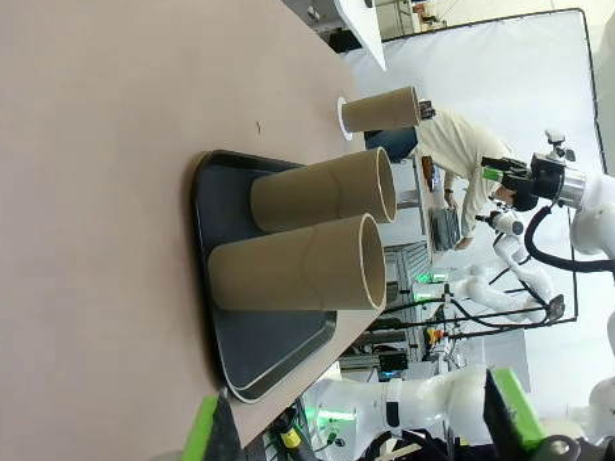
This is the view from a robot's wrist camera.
At what distance from the camera does the cup at [325, 265] appear, in inches? Number only.
15.1

To pick up the cup at [325, 265], how wide is it across, in inches? Number only.
2.8

Please estimate the real-world length of the cup at [325, 265], taking its longest visible dimension. Report lengths in inches. Number only.
6.6

Report the depth value at the black tray at [258, 344]. Report lengths in inches. Number only.
20.0

Based on this photo, what's the distance between the black tray at [258, 344] and the cup at [325, 265], in inches? Number only.
7.2

